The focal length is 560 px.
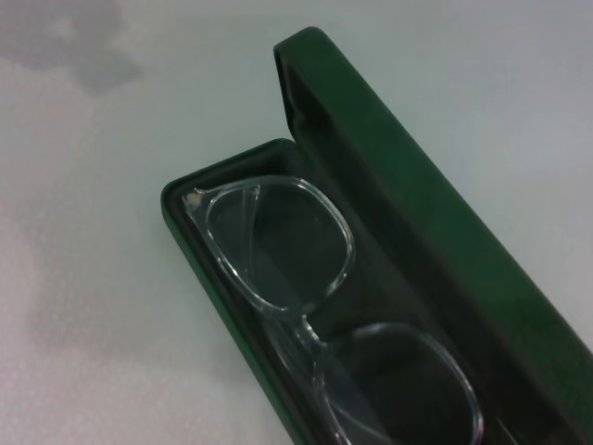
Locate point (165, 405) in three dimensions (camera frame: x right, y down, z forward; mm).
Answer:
(-49, 65, 202)

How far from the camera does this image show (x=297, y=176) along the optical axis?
23.8cm

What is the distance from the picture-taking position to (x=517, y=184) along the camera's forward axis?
27.1 centimetres

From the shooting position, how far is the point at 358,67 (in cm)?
29.1

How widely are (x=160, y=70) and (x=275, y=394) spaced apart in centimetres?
16.4

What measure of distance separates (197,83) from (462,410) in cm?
18.5

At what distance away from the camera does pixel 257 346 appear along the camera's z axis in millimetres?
201

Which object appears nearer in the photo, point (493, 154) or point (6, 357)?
point (6, 357)

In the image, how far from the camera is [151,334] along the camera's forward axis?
0.699 feet

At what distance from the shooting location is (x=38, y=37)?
0.28 meters

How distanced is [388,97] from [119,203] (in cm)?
14.1

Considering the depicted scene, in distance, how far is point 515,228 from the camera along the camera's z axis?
0.26 m

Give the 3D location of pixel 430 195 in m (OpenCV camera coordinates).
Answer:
(0.038, -0.009, 0.167)

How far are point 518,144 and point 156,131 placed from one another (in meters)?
0.18

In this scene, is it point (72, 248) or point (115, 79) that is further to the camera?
point (115, 79)

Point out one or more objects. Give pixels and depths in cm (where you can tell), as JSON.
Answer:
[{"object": "clear glasses", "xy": [279, 251]}, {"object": "case", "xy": [408, 185], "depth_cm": 16.9}]

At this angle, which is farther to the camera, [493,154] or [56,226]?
[493,154]

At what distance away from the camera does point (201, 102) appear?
266mm
